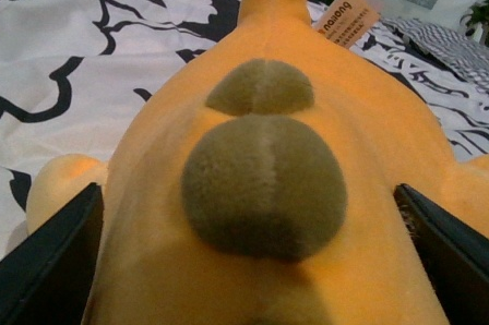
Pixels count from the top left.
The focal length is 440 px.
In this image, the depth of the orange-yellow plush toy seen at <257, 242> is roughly six centimetres.
